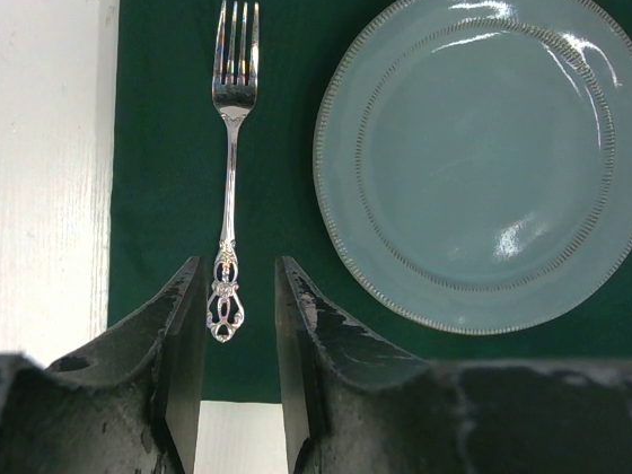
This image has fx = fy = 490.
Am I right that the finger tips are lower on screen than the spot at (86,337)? Nope
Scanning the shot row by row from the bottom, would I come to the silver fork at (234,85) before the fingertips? Nope
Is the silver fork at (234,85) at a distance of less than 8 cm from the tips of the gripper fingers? Nope
